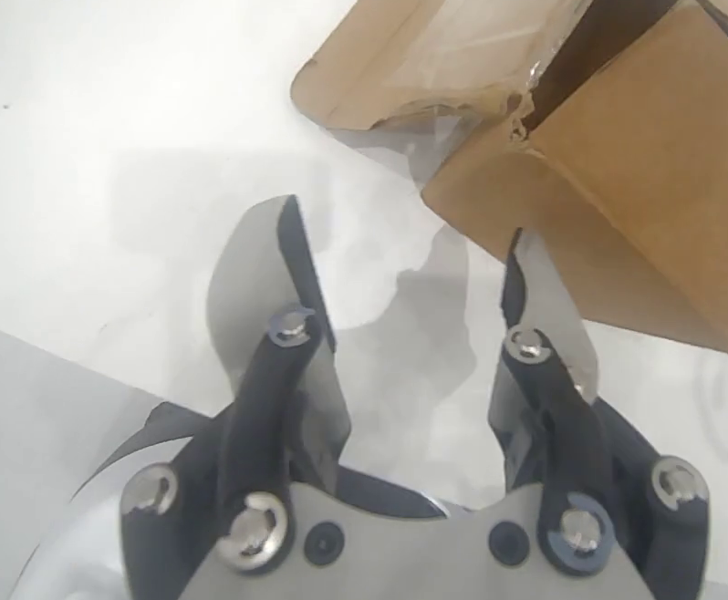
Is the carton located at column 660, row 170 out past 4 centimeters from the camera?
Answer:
Yes.
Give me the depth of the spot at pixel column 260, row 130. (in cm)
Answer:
Around 15.4 centimeters.
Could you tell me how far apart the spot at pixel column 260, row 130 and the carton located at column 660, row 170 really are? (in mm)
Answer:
Around 127 millimeters.
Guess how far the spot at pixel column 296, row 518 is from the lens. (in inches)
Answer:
Around 2.7 inches.
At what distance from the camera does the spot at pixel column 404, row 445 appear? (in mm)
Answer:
Around 170 millimeters.
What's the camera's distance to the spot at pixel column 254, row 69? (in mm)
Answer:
Around 151 millimeters.
